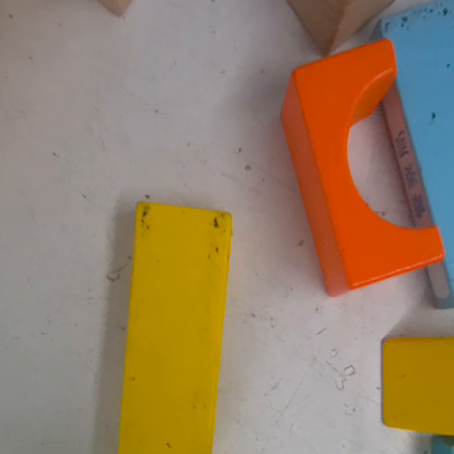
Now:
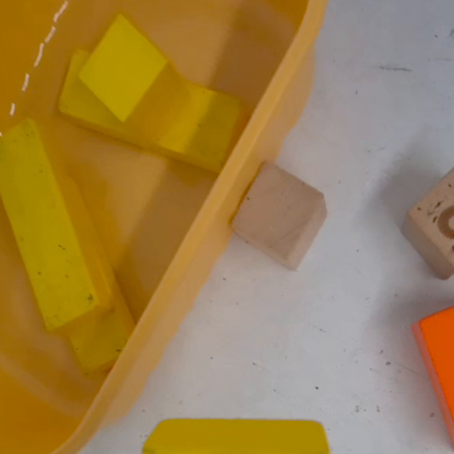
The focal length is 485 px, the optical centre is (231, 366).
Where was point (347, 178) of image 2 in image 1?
out of view
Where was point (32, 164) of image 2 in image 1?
out of view
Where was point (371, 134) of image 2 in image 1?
out of view
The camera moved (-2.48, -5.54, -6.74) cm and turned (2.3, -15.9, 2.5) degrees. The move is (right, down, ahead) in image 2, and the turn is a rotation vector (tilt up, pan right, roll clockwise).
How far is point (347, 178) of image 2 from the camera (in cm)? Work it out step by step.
In image 1: out of view, so can't triangulate
Depth by eye ≈ 22.3 cm
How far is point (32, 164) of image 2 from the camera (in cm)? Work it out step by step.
In image 1: out of view, so can't triangulate
Depth by eye ≈ 22.1 cm
